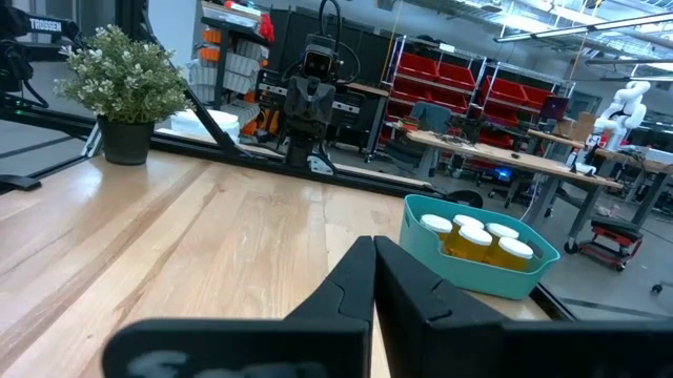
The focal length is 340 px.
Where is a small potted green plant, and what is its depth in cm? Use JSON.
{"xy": [127, 84], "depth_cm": 50.7}
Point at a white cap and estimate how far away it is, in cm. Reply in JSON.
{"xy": [510, 245], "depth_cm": 47.4}
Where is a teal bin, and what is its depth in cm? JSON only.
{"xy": [475, 276], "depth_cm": 44.3}
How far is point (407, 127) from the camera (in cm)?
291.4
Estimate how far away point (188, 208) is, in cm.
50.5
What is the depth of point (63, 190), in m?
0.466
